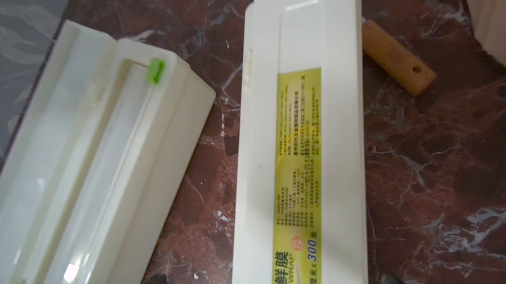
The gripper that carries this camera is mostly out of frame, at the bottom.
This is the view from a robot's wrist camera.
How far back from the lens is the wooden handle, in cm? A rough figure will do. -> 20cm.
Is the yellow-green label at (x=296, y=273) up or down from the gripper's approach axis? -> Down.
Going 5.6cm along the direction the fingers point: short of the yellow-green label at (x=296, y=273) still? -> No.
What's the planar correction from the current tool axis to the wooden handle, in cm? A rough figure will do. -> Right by 10cm, up by 8cm.
